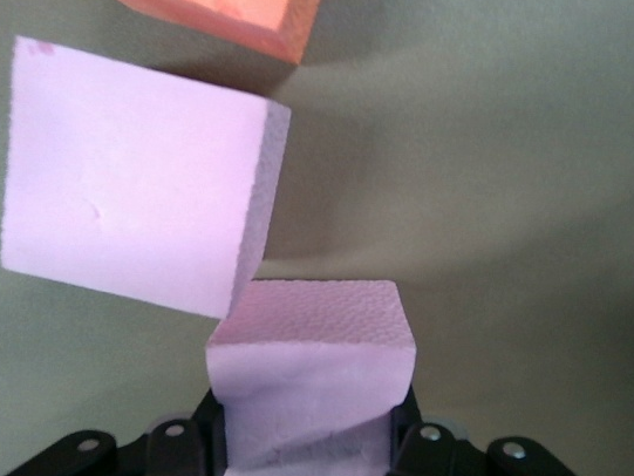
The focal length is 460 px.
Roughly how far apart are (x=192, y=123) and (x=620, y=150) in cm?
15.5

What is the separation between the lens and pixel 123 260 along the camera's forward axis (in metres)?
0.12

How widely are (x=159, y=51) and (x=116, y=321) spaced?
10.9 cm

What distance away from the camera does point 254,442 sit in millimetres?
132

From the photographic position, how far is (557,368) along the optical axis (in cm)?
18.6

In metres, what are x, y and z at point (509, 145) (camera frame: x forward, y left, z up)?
(0.167, -0.073, 0.035)

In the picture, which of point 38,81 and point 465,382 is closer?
point 38,81

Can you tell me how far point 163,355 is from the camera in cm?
19.4

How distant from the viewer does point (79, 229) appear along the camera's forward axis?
12.1 centimetres

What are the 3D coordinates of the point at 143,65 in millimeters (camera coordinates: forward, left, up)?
(168, 63, 63)

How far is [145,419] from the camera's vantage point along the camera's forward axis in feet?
0.66

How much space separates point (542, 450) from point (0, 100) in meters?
0.21

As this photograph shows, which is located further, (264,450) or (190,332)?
(190,332)

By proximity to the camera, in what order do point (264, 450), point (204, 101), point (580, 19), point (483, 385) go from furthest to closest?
point (483, 385) > point (580, 19) > point (264, 450) > point (204, 101)

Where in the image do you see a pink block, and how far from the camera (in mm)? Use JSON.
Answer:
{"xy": [309, 389], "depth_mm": 127}

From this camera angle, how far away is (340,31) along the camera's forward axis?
162mm

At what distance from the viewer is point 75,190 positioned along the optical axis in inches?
4.69

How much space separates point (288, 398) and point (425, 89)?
0.381 ft
